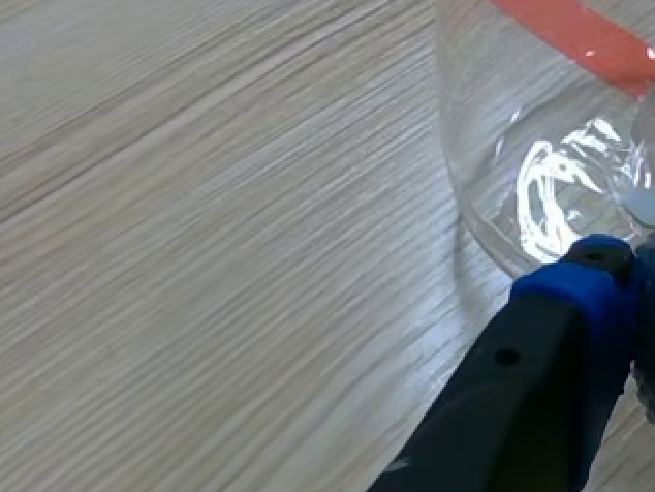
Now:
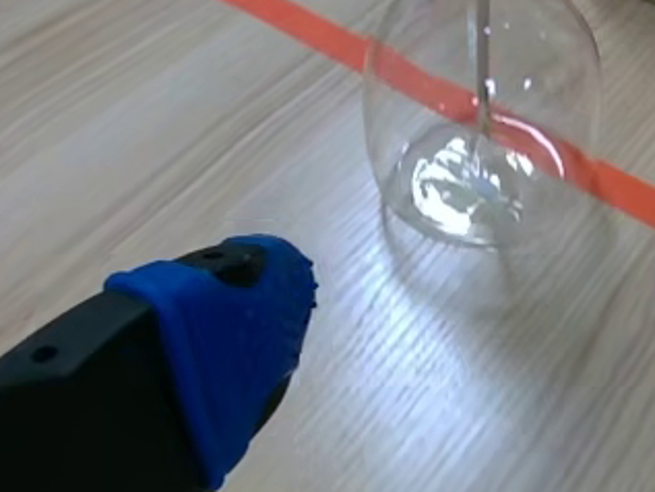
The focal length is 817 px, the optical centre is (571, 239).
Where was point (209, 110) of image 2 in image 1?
[212, 18]
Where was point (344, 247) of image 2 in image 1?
[376, 284]
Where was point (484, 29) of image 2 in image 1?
out of view
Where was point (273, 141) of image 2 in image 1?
[299, 79]
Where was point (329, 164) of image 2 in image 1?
[382, 129]
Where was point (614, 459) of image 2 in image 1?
out of view
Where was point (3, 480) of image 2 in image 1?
on the gripper
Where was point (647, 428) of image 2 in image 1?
out of view
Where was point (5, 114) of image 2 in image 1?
out of view
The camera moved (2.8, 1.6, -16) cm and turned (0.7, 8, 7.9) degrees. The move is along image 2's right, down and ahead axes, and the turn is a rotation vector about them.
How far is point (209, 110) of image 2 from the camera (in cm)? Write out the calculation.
Match in image 1: (212, 18)
Lens distortion: small
Without the rotation = (212, 18) rotated by (-0.7, -8, -7.9) degrees = (38, 75)
Parallax in x = 38 − 209 = -171 px
Pixels from centre = 38 − 571 = -533 px
Depth = (focal length × move right − pixels from centre × move ahead) / parallax = (817 × 2.8 − (-533) × (-16)) / (-171) = (2287.6 − 8528) / (-171) = -6240.4 / (-171) = 36.5 cm
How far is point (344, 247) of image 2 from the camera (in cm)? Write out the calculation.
Match in image 1: (376, 284)
Lens distortion: small
Without the rotation = (376, 284) rotated by (-0.7, -8, -7.9) degrees = (260, 332)
Parallax in y = 332 − 247 = 85 px
Pixels from centre = 332 − 239 = 93 px
Depth = (focal length × move down − pixels from centre × move ahead) / parallax = (817 × 1.6 − 93 × (-16)) / 85 = (1307.2 − (-1488)) / 85 = 2795.2 / 85 = 32.9 cm
